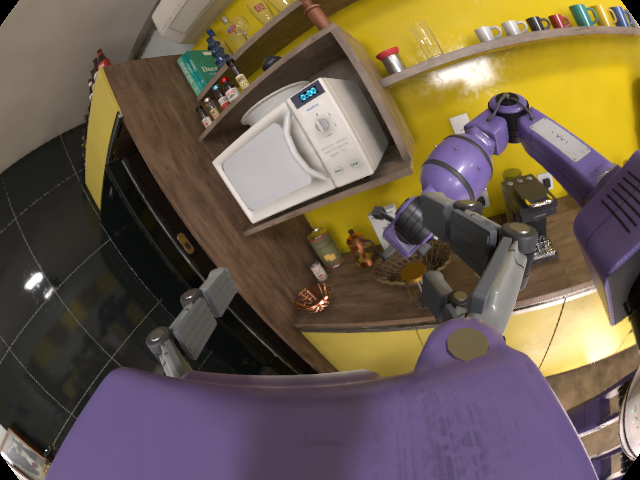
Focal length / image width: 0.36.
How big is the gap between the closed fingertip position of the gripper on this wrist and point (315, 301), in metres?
0.959

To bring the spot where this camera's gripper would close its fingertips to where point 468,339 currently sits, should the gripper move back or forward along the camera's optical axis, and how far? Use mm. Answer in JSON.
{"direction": "back", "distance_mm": 116}

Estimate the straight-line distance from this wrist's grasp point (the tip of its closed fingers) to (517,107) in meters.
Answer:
0.489

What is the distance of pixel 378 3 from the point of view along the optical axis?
522mm

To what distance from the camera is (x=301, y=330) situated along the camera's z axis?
1014mm

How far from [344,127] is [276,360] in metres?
0.991

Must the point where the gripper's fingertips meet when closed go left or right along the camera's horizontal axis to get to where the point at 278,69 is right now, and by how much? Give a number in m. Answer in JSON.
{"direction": "left", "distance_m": 0.126}

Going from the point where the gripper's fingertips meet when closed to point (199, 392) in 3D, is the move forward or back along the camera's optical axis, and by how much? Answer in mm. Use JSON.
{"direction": "back", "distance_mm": 118}

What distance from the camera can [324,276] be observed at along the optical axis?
46.11 inches

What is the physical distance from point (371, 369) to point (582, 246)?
3.568 ft

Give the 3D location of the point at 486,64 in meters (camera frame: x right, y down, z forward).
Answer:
(0.610, -0.643, 0.517)

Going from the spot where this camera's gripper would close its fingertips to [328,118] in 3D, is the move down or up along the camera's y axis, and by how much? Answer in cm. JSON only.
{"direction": "up", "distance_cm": 30.9}

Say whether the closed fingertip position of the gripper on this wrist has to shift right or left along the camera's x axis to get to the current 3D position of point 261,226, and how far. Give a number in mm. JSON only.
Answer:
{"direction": "left", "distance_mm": 218}

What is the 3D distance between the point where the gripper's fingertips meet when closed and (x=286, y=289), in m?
0.920

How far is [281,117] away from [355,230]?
762 mm

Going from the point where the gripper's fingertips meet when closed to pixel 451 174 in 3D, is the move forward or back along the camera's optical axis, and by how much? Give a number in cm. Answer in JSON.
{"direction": "forward", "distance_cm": 17.7}

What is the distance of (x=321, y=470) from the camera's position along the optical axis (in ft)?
0.054

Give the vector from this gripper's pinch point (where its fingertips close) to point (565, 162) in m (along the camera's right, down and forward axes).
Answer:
(0.379, -0.137, 0.053)

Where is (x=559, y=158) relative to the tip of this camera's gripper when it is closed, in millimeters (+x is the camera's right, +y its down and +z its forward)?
(379, -147, 64)

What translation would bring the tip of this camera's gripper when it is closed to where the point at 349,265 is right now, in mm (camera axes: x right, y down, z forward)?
(148, 114, 1028)
